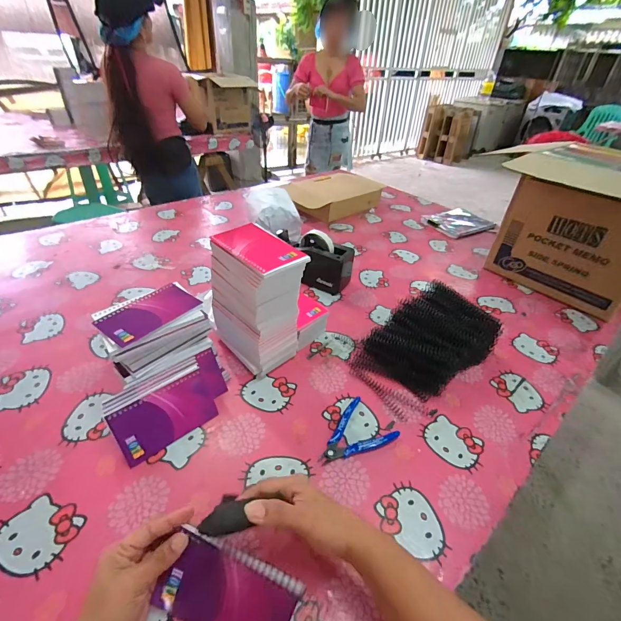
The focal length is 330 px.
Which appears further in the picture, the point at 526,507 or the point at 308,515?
the point at 526,507

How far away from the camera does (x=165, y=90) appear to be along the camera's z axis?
1.498 metres

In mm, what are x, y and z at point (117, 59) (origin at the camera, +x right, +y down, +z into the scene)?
(-798, -1036, 1384)

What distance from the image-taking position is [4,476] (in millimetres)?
425

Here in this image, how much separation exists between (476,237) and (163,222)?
999mm

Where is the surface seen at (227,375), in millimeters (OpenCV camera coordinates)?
(-142, 111, 572)

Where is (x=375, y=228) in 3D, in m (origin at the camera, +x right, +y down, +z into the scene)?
(0.210, -0.265, 1.085)

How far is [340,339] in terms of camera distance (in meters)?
0.660

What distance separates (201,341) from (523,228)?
2.583 ft

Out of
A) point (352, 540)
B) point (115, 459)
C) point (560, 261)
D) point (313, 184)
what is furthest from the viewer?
point (313, 184)

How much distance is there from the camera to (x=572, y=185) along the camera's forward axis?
26.79 inches

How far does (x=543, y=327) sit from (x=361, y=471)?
1.791ft

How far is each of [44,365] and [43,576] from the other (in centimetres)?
33.2

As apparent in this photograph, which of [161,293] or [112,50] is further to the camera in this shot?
[112,50]

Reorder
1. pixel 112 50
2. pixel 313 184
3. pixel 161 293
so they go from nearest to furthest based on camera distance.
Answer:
pixel 161 293, pixel 313 184, pixel 112 50

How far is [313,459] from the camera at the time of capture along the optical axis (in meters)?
0.466

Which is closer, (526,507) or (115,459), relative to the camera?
(115,459)

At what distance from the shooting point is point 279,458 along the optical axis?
46.8 centimetres

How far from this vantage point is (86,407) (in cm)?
50.9

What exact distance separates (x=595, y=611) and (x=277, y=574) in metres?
1.324

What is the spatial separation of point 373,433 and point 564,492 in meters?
1.290

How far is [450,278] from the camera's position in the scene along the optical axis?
34.62 inches

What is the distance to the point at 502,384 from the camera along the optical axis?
59.8cm
